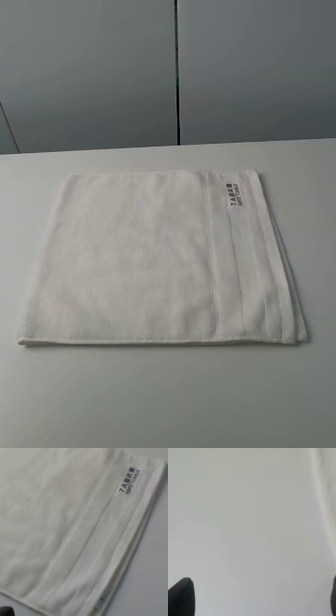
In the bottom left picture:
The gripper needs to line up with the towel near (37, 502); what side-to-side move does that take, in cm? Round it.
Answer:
Estimate: 14 centimetres left.
